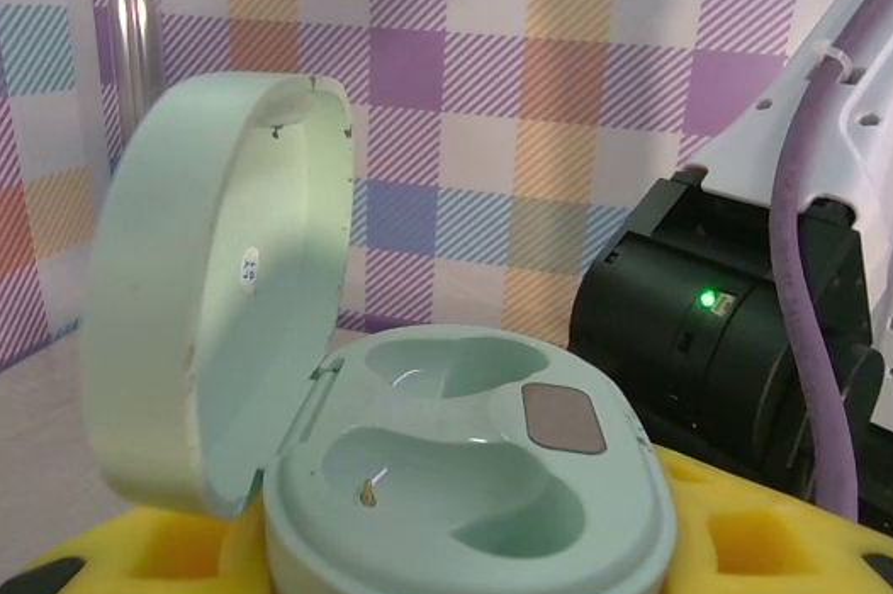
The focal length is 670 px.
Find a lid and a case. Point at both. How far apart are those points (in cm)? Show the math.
Lid: at (260, 168), depth ≈ 8.3 cm
Case: at (460, 482), depth ≈ 7.0 cm
Gap across the image ≈ 4.2 cm
Depth gap = 8.3 − 7.0 = 1.3 cm
Total distance = √(gap across the image² + depth gap²) = √(4.2² + 1.3²) = 4.4 cm
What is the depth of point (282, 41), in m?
0.780
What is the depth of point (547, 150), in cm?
74.8
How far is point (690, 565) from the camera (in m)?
0.063
